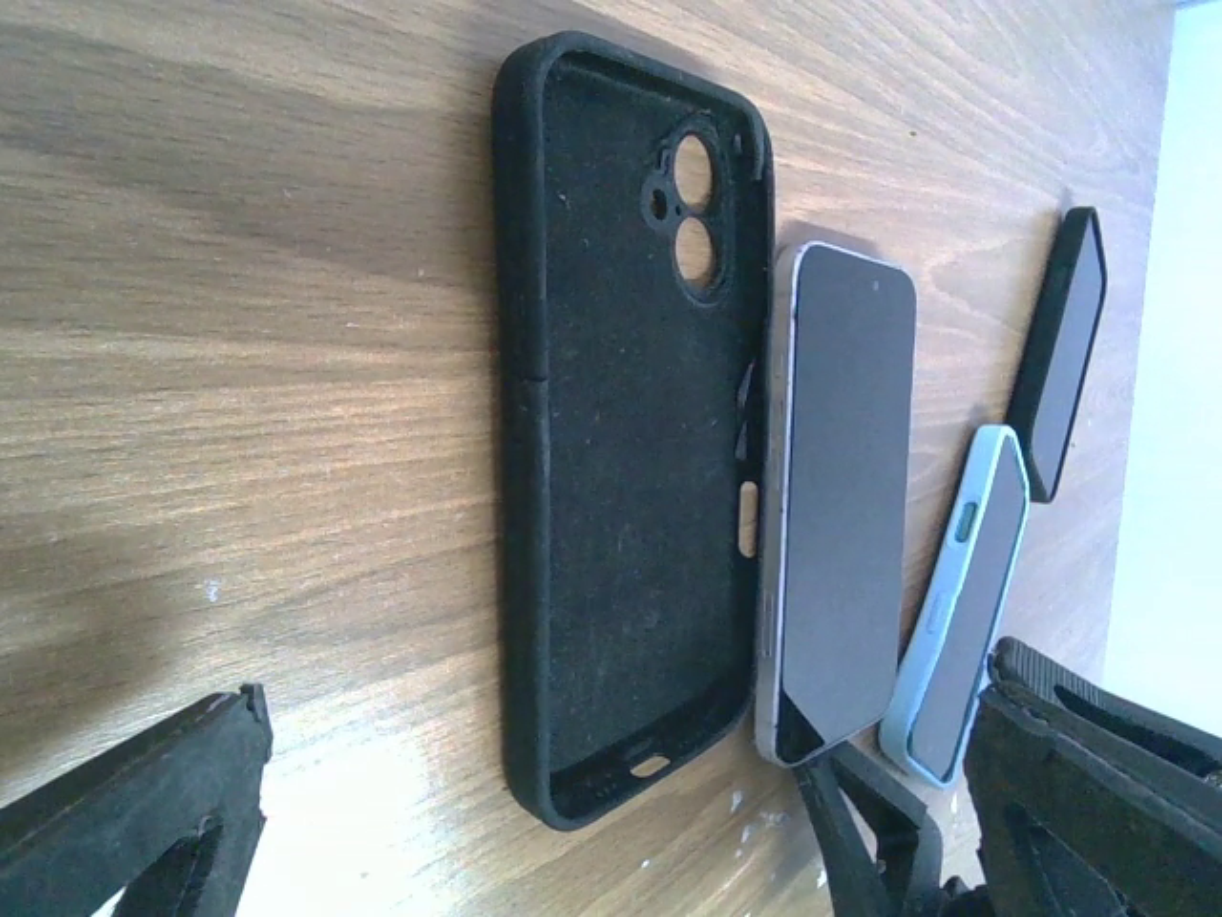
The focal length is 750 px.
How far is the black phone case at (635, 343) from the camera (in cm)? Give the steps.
Actual span ≈ 15.1 cm
Edges: (630, 53), (644, 788)
Span in pixels = sqrt((644 - 630)^2 + (788 - 53)^2) = 735 px
Distance from the camera = focal length * actual span / span in pixels = 750 * 15.1 / 735 = 15.4 cm
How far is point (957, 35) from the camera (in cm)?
27.1
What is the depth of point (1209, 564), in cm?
63.5
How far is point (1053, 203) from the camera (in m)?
0.381
